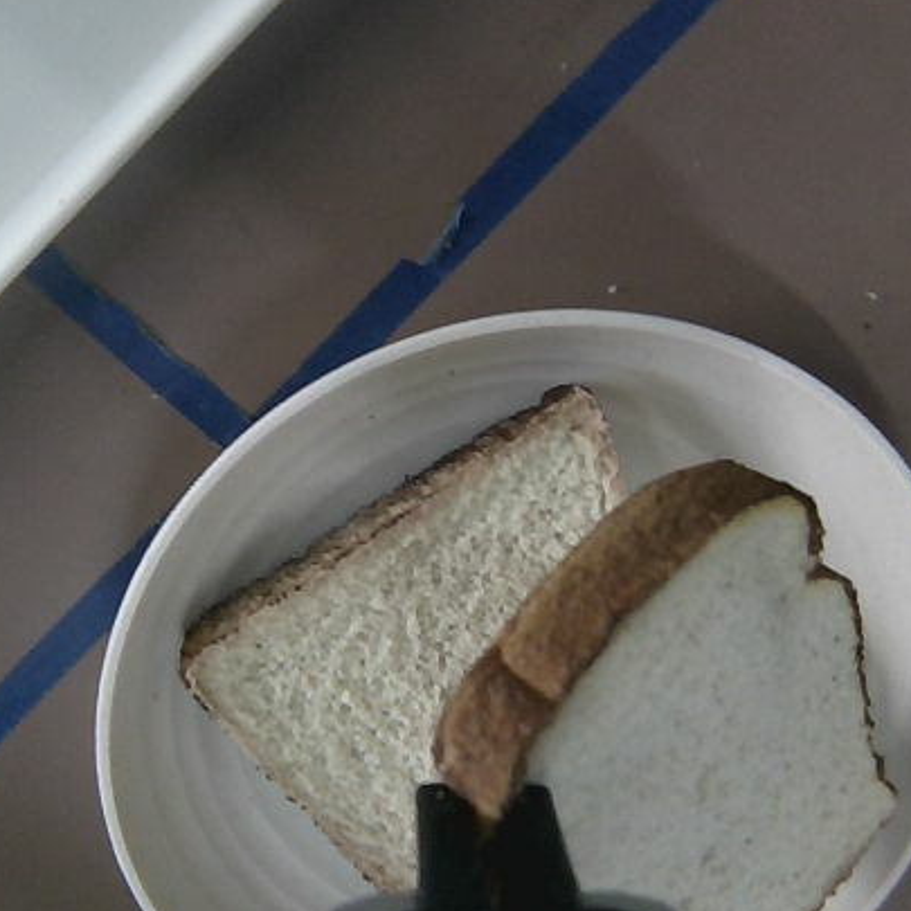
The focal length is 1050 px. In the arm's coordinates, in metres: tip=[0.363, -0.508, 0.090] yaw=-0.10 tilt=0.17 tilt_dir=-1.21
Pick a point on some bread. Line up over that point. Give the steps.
Bread: at (327, 664)
Going straight down, the gripper lands at: (432, 645)
Error right in the image ≈ -0.024 m
Error up in the image ≈ -0.003 m
Image right, in the arm's axes = (cos(yaw), sin(yaw)) = (cos(-0.10), sin(-0.10)) = (0.995, -0.100)
Image up, in the arm's axes = (-sin(yaw), cos(yaw)) = (0.100, 0.995)
Move = error right × image right + error up × image up = -0.024 × (0.995, -0.100) + (-0.003) × (0.100, 0.995) = (-0.024, -0.001) m
Target = tip + move = (0.363, -0.508) + (-0.024, -0.001) = (0.339, -0.509) m
Length of the move = √((-0.024)² + (-0.001)²) = 0.024 m
Lined up already (within 0.02 m)? 0.024 ≥ 0.02, so no
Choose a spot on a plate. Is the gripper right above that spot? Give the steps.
Plate: at (223, 860)
Going straight down, the gripper lands at: (432, 645)
Error right in the image ≈ -0.051 m
Error up in the image ≈ -0.057 m
Image right, in the arm's axes = (cos(yaw), sin(yaw)) = (cos(-0.10), sin(-0.10)) = (0.995, -0.100)
Image up, in the arm's axes = (-sin(yaw), cos(yaw)) = (0.100, 0.995)
Move = error right × image right + error up × image up = -0.051 × (0.995, -0.100) + (-0.057) × (0.100, 0.995) = (-0.056, -0.052) m
Target = tip + move = (0.363, -0.508) + (-0.056, -0.052) = (0.307, -0.560) m
Length of the move = √((-0.056)² + (-0.052)²) = 0.076 m
Lined up (within 0.02 m)? 0.076 ≥ 0.02, so no
